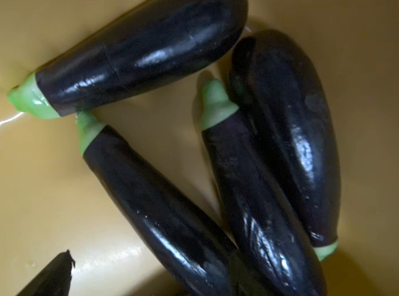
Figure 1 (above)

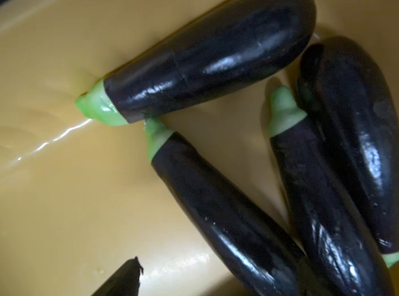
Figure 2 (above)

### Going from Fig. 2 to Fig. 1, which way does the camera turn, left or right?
right

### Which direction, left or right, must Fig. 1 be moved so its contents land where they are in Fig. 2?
right

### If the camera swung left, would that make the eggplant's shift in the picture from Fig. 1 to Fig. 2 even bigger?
yes

